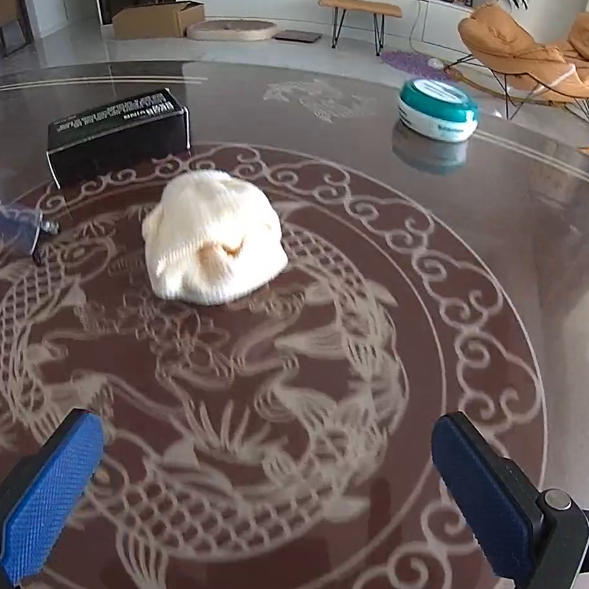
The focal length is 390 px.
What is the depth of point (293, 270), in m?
0.202
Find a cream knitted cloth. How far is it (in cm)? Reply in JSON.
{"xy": [213, 235], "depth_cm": 14.9}
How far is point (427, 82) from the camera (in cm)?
29.5
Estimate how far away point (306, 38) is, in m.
2.103
